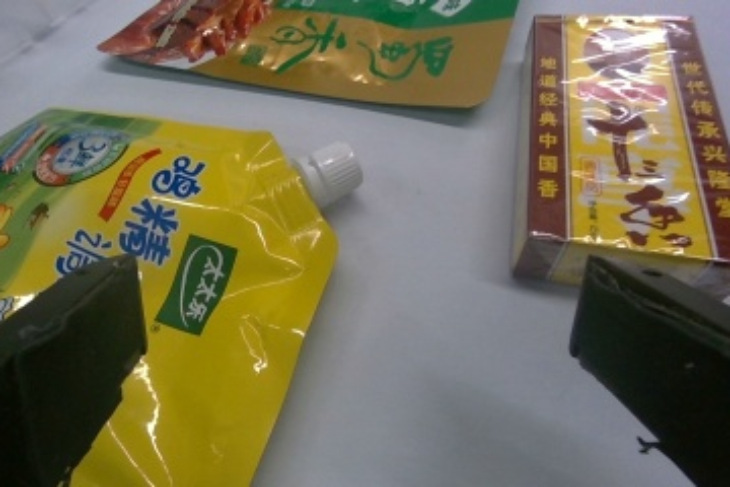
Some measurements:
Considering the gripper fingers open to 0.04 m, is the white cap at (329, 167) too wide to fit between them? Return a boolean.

False

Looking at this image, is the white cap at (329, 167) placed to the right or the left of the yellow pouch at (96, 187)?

Right

